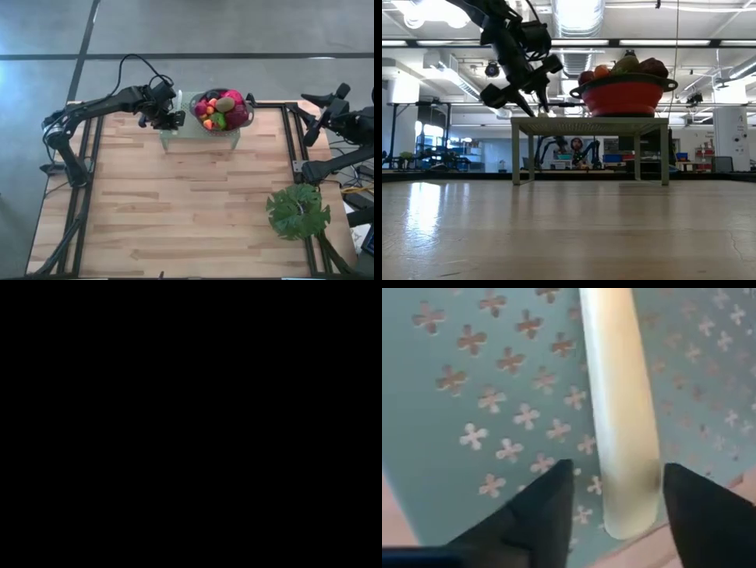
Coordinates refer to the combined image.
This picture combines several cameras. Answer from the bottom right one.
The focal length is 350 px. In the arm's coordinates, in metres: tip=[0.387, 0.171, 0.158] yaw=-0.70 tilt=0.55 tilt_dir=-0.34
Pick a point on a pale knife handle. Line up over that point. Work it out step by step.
Pale knife handle: pixel (611, 380)
Going straight down, the gripper lands at: (619, 475)
Error right in the image ≈ -0.008 m
Error up in the image ≈ 0.030 m
Image right, in the arm's axes = (cos(yaw), sin(yaw)) = (cos(-0.70), sin(-0.70)) = (0.765, -0.644)
Image up, in the arm's axes = (-sin(yaw), cos(yaw)) = (0.644, 0.765)
Move = error right × image right + error up × image up = -0.008 × (0.765, -0.644) + 0.030 × (0.644, 0.765) = (0.013, 0.028) m
Goal = tip + move = (0.387, 0.171) + (0.013, 0.028) = (0.400, 0.199) m
Length of the move = √(0.013² + 0.028²) = 0.031 m
Lined up to begin with (within 0.02 m)? 0.031 ≥ 0.02, so no
